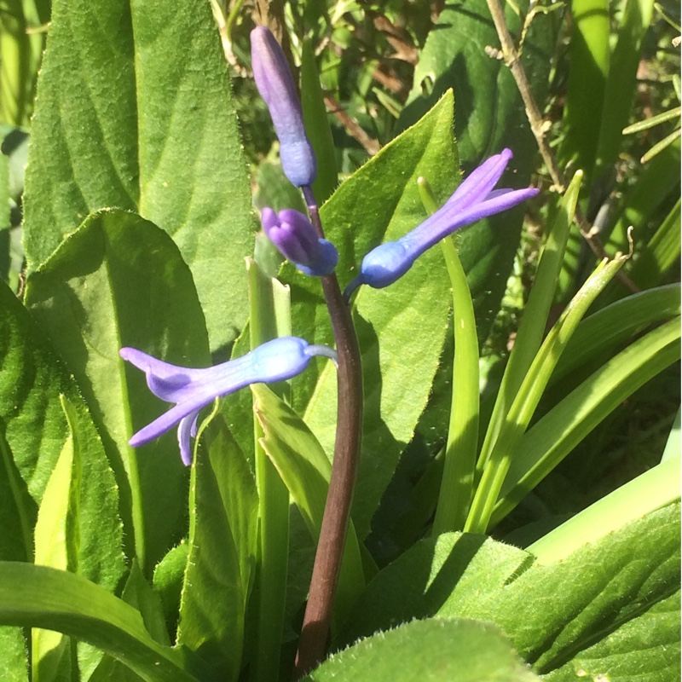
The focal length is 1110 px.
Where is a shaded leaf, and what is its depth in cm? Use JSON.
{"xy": [89, 338], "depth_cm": 19.6}
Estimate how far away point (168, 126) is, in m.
0.210
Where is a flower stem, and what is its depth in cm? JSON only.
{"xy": [338, 474], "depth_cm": 15.5}
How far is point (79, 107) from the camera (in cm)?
20.5
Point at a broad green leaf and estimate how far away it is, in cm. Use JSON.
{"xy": [387, 309], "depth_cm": 20.9}
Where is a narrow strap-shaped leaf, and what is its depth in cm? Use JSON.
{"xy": [534, 314], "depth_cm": 20.3}
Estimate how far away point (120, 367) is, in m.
0.198
